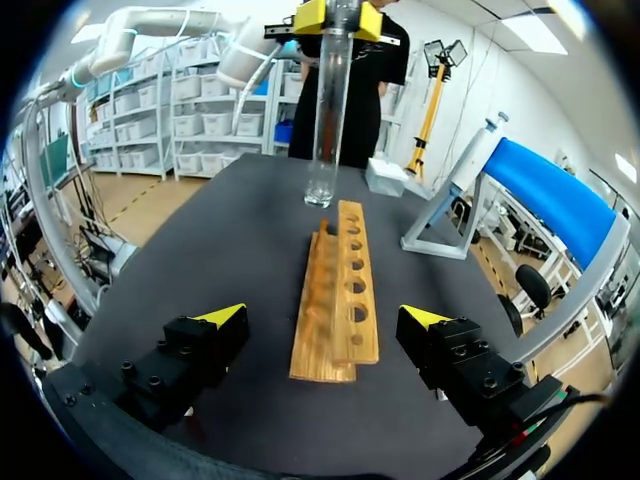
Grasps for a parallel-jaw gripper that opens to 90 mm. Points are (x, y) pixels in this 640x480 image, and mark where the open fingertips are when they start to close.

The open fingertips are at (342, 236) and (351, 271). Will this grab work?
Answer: No

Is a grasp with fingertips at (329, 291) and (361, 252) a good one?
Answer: No

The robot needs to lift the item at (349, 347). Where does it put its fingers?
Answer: [[319, 261], [374, 269]]

